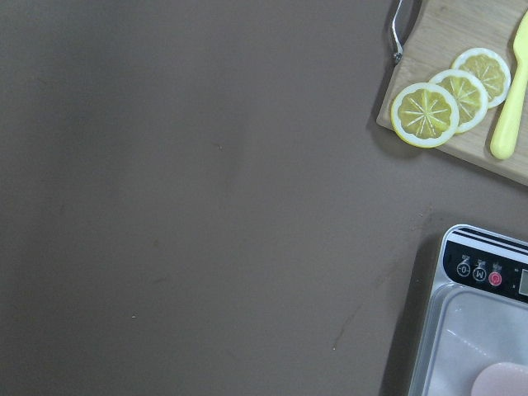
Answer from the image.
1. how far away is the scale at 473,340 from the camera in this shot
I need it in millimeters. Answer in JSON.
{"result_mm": 300}
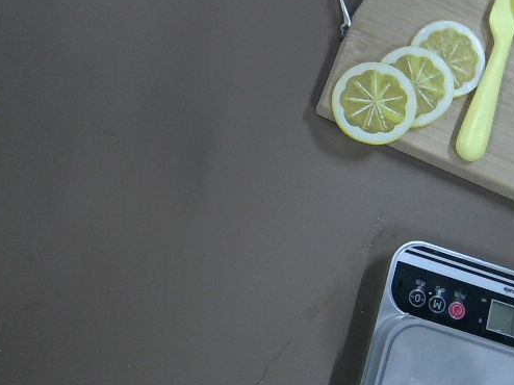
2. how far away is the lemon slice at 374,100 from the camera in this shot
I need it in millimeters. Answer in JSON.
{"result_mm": 334}
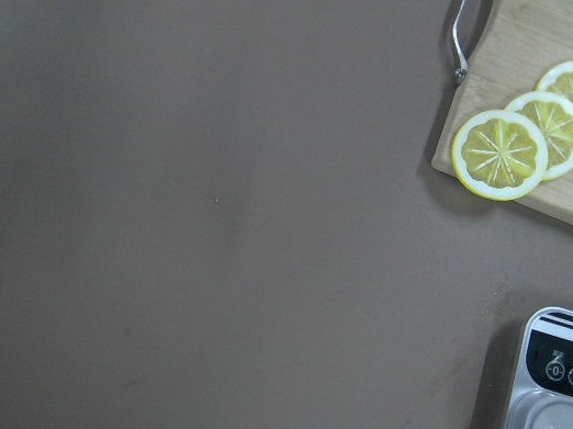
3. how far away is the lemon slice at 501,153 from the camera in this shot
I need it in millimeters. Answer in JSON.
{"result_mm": 318}
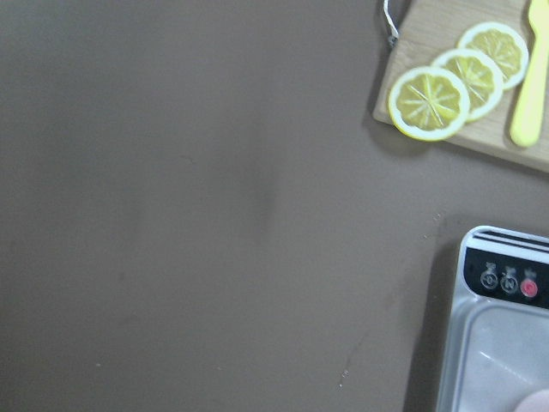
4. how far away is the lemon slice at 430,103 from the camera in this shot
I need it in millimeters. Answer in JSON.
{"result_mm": 294}
